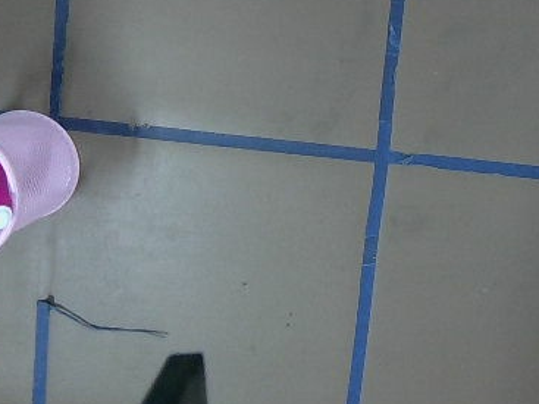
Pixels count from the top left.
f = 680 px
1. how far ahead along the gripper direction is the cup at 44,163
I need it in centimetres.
30.0
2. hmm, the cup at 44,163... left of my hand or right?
left
